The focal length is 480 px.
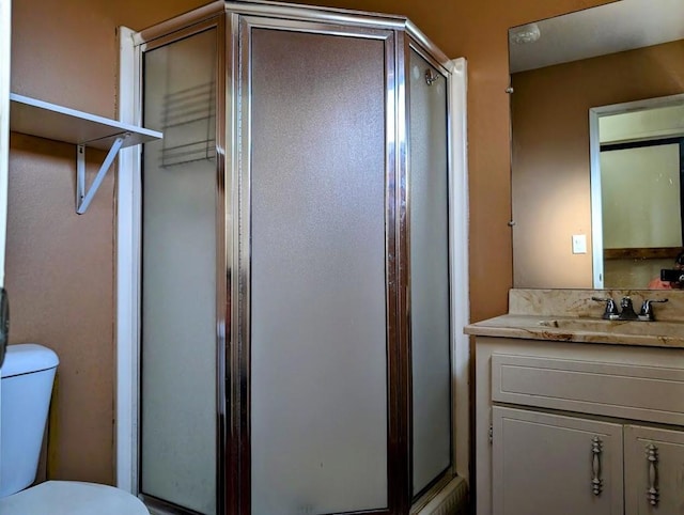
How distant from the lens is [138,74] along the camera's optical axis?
170 cm

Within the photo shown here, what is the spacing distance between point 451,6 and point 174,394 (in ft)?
6.26

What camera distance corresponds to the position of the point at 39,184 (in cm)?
149

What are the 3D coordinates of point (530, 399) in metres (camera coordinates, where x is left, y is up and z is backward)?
(-0.55, -0.41, -1.38)

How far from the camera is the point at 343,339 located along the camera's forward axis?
156 centimetres

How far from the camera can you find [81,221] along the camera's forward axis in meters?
1.59

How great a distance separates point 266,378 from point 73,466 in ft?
2.34

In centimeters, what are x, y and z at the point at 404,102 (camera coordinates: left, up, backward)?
(-22, 54, -164)

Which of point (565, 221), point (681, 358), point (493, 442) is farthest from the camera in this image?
point (565, 221)

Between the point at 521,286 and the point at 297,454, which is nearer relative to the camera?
the point at 297,454

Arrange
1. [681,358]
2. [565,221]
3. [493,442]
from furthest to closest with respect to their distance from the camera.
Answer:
1. [565,221]
2. [493,442]
3. [681,358]

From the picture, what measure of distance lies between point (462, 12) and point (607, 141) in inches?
32.0

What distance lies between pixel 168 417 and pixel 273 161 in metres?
0.93

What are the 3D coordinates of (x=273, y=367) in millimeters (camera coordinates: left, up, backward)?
(217, -345, -1500)

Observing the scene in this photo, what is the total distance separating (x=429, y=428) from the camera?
176 cm

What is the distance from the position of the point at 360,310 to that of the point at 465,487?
2.98ft

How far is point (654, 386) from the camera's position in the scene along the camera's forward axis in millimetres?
1229

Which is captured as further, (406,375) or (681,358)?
(406,375)

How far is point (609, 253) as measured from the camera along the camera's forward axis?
177 centimetres

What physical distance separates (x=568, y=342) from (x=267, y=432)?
93 centimetres

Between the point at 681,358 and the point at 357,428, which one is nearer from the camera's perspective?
the point at 681,358

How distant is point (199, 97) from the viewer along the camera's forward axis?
5.13ft

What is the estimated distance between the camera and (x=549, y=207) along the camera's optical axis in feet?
6.18
